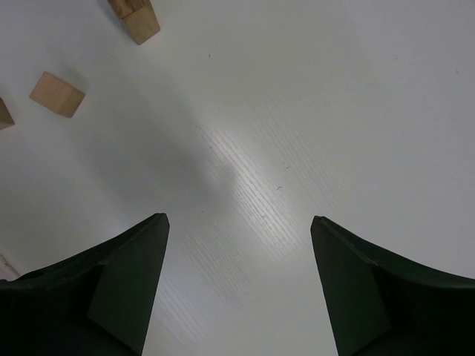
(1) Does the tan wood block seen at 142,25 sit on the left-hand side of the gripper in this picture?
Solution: yes
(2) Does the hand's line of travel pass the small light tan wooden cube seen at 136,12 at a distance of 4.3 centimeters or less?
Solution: no
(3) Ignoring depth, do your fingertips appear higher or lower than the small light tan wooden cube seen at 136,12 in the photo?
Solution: lower
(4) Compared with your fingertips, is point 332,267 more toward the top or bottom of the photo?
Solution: bottom
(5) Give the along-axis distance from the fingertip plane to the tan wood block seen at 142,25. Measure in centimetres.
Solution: 21.5
